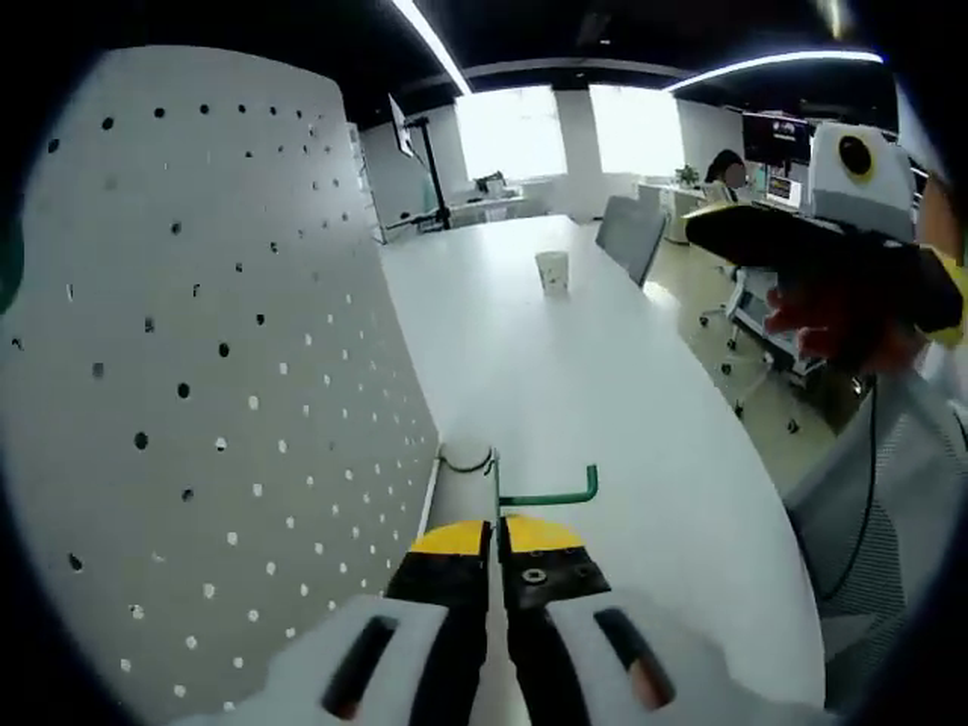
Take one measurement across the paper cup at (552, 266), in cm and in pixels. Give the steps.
Physical span ~ 8.9 cm
Edges: (552, 251), (552, 294)
Apparent span = 294 - 251 = 43 px
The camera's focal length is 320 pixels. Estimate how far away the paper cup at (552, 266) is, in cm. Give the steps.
Distance = focal length * physical span / apparent span = 320 * 8.9 / 43 = 66.2 cm
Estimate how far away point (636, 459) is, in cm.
29.3
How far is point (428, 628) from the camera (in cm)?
4.6
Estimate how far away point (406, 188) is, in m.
4.275
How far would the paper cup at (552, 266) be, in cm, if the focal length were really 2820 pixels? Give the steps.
Distance = focal length * physical span / apparent span = 2820 * 8.9 / 43 = 583.7 cm
